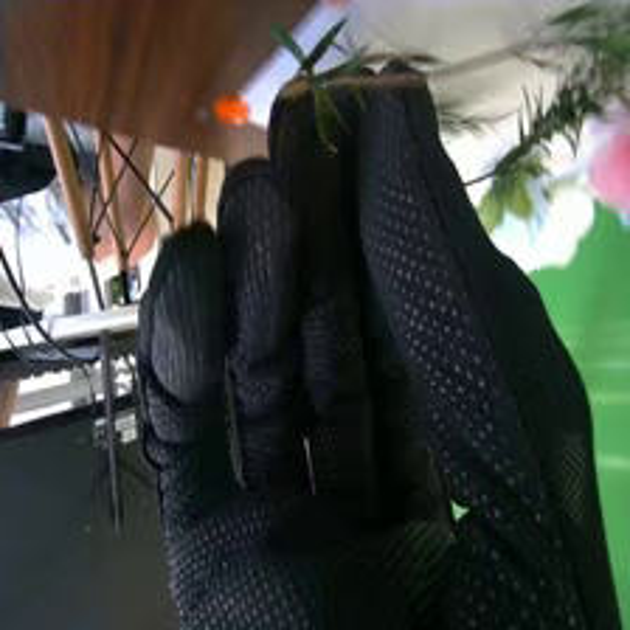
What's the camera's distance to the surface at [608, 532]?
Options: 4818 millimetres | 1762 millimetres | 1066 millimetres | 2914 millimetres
1066 millimetres

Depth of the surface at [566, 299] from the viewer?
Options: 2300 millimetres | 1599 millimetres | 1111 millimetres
1111 millimetres

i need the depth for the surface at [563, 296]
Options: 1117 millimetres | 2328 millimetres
1117 millimetres

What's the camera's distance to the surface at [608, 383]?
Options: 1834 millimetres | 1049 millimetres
1049 millimetres

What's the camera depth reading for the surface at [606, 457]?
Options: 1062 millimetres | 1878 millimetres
1062 millimetres

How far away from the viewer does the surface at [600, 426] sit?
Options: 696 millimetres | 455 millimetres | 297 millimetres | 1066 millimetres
1066 millimetres

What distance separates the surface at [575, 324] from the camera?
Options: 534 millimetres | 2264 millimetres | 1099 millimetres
1099 millimetres

